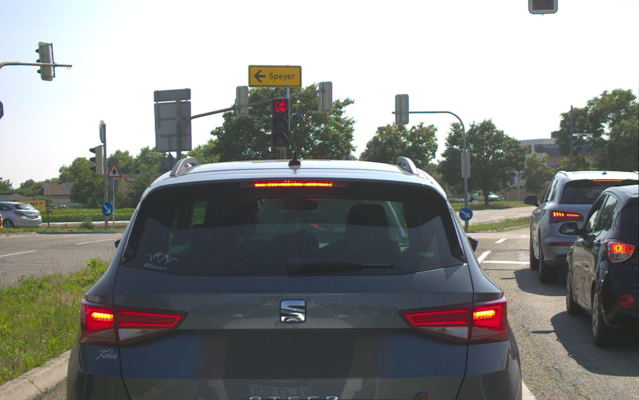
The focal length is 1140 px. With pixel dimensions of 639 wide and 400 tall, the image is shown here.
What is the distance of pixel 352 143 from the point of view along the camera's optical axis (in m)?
69.5

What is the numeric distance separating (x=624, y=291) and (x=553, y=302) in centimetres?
424

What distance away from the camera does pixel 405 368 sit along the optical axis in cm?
396

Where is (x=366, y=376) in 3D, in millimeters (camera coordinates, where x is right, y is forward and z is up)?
(168, 3919, -615)

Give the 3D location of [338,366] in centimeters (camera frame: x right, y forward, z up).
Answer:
(7, 399, -59)

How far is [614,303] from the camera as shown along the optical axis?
9885 mm

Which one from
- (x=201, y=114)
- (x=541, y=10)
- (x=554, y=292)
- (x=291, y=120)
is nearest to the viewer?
(x=554, y=292)

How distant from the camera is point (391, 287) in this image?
13.3 feet

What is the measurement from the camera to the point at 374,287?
13.1ft

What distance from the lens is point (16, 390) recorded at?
775 cm

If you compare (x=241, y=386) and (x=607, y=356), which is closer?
(x=241, y=386)

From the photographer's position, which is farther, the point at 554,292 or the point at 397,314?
the point at 554,292

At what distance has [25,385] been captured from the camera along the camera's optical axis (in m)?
8.04

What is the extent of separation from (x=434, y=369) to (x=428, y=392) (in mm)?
106

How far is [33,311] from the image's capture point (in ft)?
38.2

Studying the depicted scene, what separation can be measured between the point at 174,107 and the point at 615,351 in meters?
44.0

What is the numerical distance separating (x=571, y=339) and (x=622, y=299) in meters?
1.16

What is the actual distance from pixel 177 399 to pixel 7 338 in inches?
227

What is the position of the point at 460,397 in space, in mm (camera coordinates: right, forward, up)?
(501, 3995, -701)

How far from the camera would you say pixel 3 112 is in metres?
36.8

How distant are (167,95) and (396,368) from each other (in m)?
49.8

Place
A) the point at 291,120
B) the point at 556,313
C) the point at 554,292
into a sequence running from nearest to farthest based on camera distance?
1. the point at 556,313
2. the point at 554,292
3. the point at 291,120

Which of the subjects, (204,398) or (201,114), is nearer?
(204,398)
